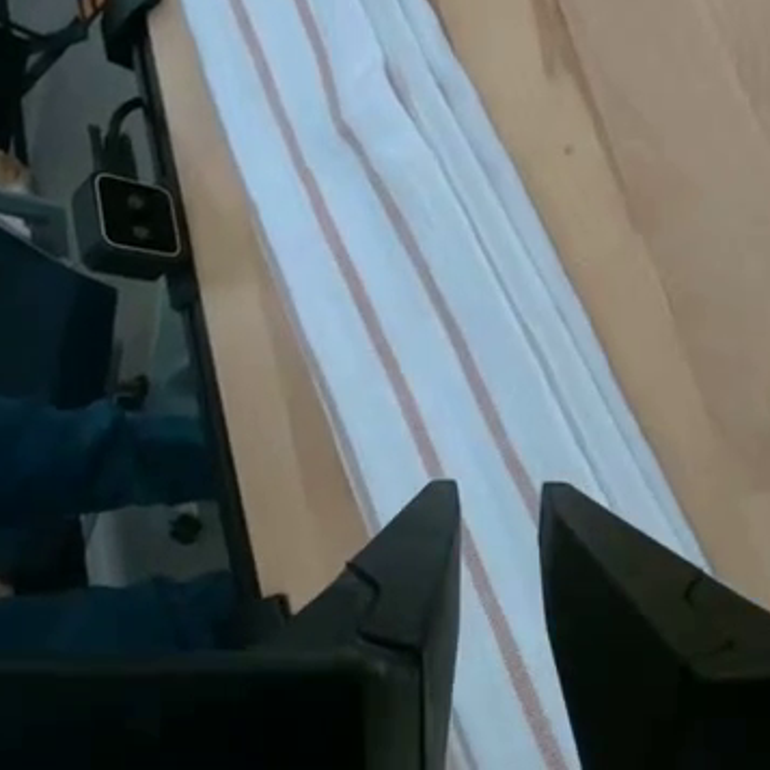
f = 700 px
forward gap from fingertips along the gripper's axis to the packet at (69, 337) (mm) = Not in frame.
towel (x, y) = (393, 318)
